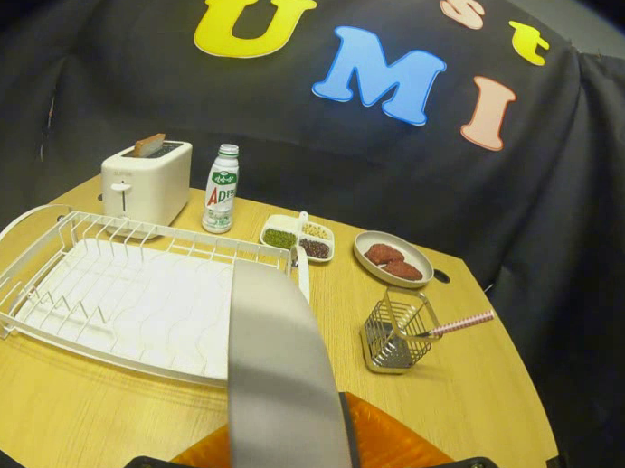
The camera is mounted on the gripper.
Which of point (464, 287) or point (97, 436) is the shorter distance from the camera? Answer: point (97, 436)
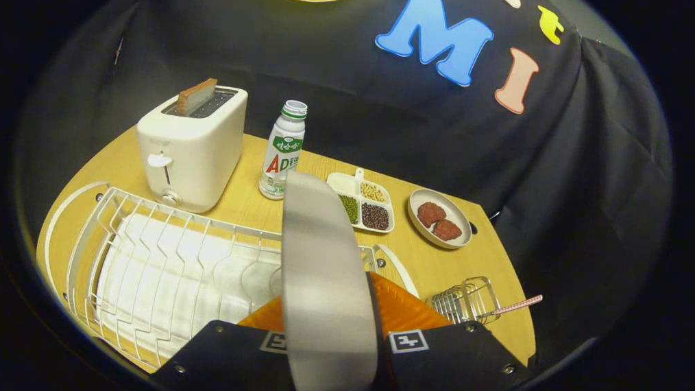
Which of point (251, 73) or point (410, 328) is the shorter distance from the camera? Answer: point (410, 328)
